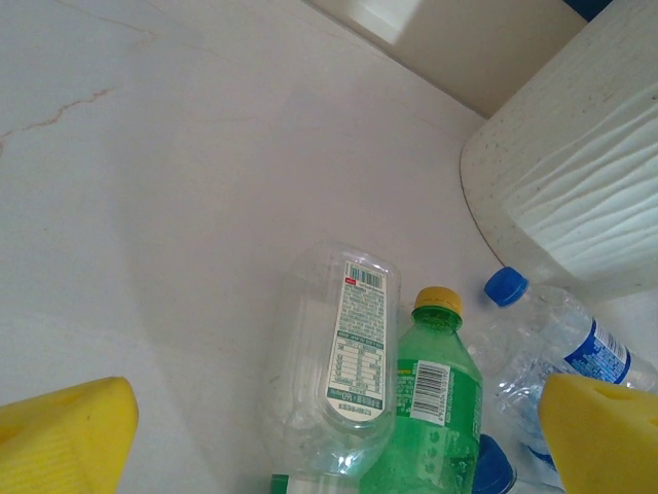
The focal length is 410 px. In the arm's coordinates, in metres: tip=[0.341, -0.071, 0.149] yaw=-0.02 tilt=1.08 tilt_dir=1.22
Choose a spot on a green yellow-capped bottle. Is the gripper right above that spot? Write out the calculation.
Green yellow-capped bottle: pixel (427, 412)
Where the gripper would land: (194, 445)
Error right in the picture ≈ 0.098 m
Error up in the picture ≈ 0.014 m
Picture right, in the arm's axes = (cos(yaw), sin(yaw)) = (cos(-0.02), sin(-0.02)) = (1.000, -0.020)
Picture up, in the arm's axes = (-sin(yaw), cos(yaw)) = (0.020, 1.000)
Move = error right × picture right + error up × picture up = 0.098 × (1.000, -0.020) + 0.014 × (0.020, 1.000) = (0.098, 0.012) m
New position = tip + move = (0.341, -0.071) + (0.098, 0.012) = (0.439, -0.059) m
Length of the move = √(0.098² + 0.012²) = 0.099 m
Lined up (within 0.02 m)? 0.099 ≥ 0.02, so no
